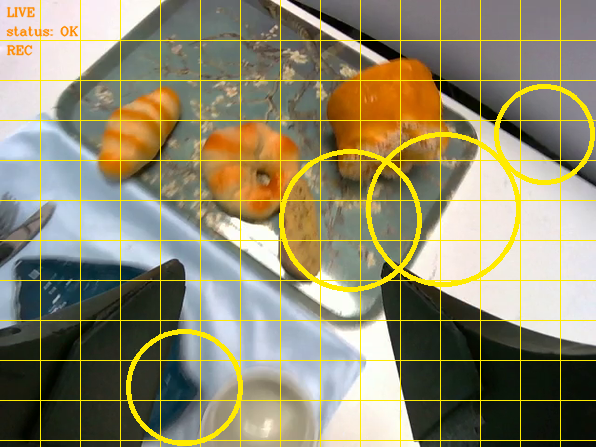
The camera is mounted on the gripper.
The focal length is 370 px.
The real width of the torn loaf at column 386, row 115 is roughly 11.0 cm.
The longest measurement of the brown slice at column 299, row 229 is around 10.9 cm.
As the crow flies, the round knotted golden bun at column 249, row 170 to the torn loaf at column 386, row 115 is 14.9 cm.
